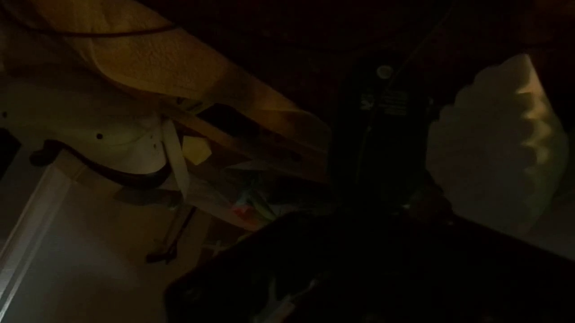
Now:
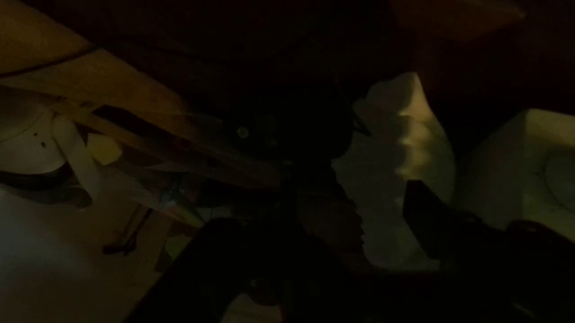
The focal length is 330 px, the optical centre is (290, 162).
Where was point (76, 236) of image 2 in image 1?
[122, 245]
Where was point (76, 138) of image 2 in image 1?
[176, 140]
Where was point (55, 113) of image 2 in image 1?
[163, 117]
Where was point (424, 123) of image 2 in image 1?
[541, 99]
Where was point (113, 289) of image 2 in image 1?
[156, 297]
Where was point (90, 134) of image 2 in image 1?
[185, 137]
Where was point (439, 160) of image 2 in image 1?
[555, 133]
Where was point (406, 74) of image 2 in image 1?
[516, 56]
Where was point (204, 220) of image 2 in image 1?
[275, 215]
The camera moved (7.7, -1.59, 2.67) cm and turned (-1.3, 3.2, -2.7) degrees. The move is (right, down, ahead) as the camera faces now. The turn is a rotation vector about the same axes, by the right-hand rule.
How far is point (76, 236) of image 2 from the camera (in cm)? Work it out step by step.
In image 1: (122, 245)
Lens distortion: small
Without the rotation = (122, 245) rotated by (1.3, -3.2, 2.7) degrees = (95, 231)
Parallax in x = 95 − 76 = 19 px
Pixels from centre = 95 − 290 = -195 px
Depth = (focal length × move right − pixels from centre × move ahead) ÷ parallax = (330 × 7.7 − (-195) × 2.67) ÷ 19 = (2541 − (-520.65)) ÷ 19 = 3061.65 ÷ 19 = 161.1 cm
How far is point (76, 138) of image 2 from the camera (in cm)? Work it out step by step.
In image 1: (176, 140)
Lens distortion: small
Without the rotation = (176, 140) rotated by (1.3, -3.2, 2.7) degrees = (156, 126)
Parallax in x = 156 − 76 = 80 px
Pixels from centre = 156 − 290 = -134 px
Depth = (focal length × move right − pixels from centre × move ahead) ÷ parallax = (330 × 7.7 − (-134) × 2.67) ÷ 80 = (2541 − (-357.78)) ÷ 80 = 2898.78 ÷ 80 = 36.2 cm
